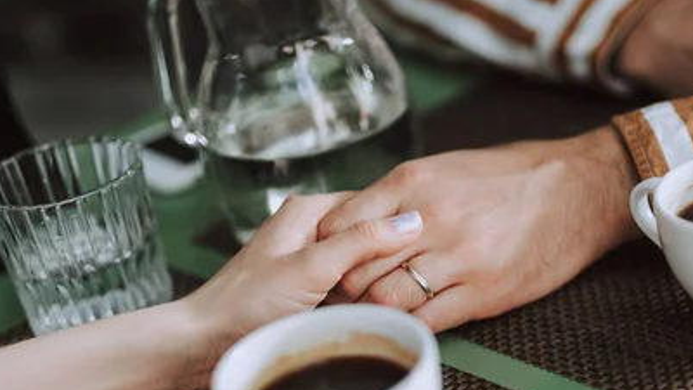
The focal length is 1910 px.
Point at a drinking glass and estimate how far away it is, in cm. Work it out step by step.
Pixel: (77, 231)
Endpoints: (30, 149), (122, 311)
Apparent size = sqrt((122 - 30)^2 + (311 - 149)^2) = 186 px
Actual size: about 9.5 cm
Depth = focal length * actual size / apparent size = 1910 * 9.5 / 186 = 97.6 cm
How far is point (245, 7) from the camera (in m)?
1.049
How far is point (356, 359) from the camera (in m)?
0.800
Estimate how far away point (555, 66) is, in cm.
116.5
